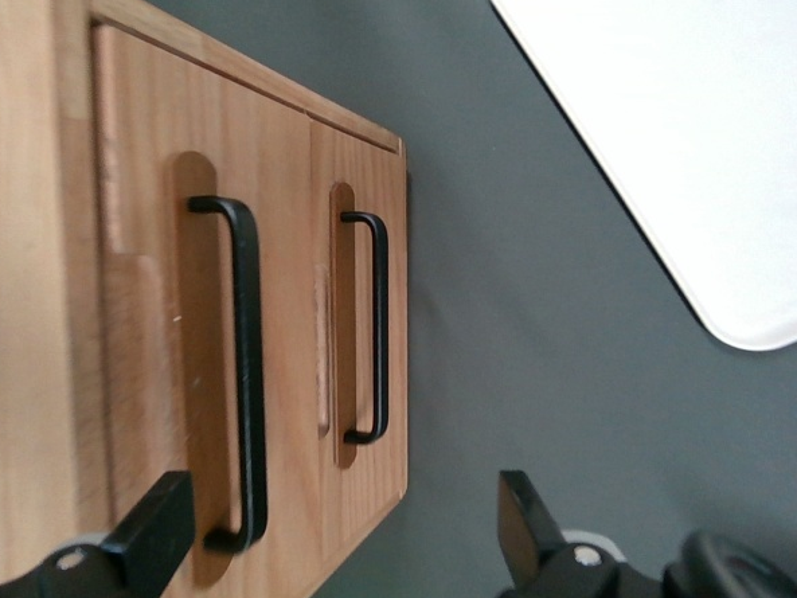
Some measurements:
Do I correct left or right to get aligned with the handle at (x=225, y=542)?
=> Left.
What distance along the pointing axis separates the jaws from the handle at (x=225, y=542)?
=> Approximately 8.1 cm.
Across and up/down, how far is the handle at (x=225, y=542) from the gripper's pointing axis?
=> 6.1 cm left; 7.2 cm down.
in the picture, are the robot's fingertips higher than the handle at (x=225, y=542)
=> Yes.
